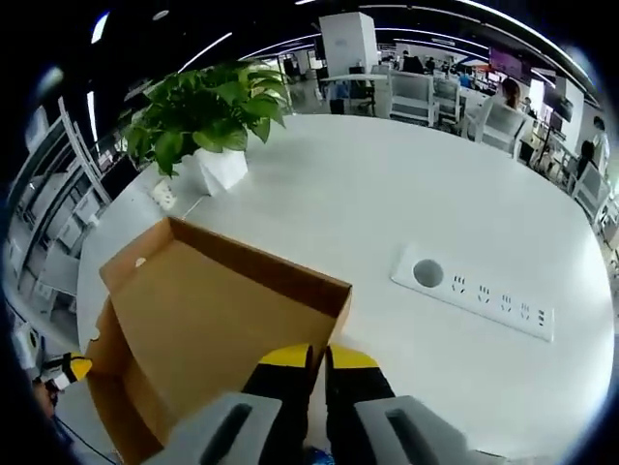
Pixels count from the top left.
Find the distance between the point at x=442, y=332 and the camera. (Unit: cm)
Around 18.6 cm.
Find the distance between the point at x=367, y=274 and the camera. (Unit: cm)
Around 24.8 cm.
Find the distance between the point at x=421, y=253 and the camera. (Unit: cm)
Around 25.4 cm.
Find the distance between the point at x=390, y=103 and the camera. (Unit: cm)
Around 162.1 cm.
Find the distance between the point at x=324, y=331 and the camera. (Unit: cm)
Around 15.6 cm.
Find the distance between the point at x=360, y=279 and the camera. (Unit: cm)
Around 24.6 cm.
